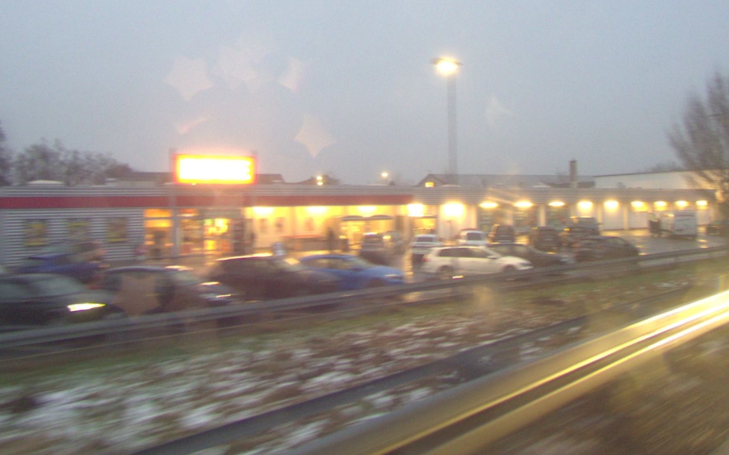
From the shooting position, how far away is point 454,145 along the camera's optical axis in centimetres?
2078

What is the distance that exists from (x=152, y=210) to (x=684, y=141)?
32480mm

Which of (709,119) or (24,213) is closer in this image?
(709,119)

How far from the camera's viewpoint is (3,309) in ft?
43.4

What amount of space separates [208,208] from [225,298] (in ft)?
79.3

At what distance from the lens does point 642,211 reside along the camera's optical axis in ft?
235

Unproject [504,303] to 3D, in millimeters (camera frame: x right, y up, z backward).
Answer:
(4697, -2476, -19689)

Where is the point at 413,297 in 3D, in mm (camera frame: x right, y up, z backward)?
(1610, -2263, -19439)

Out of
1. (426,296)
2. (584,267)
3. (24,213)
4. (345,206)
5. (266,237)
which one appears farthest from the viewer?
(345,206)

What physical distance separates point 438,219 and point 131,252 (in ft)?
91.7

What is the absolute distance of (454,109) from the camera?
820 inches

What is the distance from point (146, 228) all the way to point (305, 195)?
471 inches

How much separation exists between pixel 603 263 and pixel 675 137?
7.86 m

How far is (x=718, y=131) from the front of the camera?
1788 cm

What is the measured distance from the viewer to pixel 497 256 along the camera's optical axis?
23.9m

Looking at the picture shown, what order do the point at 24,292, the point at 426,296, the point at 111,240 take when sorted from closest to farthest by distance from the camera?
the point at 24,292
the point at 426,296
the point at 111,240

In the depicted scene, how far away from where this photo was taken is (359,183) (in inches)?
1795

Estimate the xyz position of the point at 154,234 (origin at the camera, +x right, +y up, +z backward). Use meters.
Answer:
(-14.04, -0.42, -36.86)

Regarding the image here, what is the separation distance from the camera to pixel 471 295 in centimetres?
2033

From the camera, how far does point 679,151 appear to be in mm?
19239

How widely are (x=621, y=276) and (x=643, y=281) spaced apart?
1.10 meters

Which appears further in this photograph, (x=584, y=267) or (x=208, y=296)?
(x=584, y=267)

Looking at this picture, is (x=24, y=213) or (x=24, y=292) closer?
(x=24, y=292)
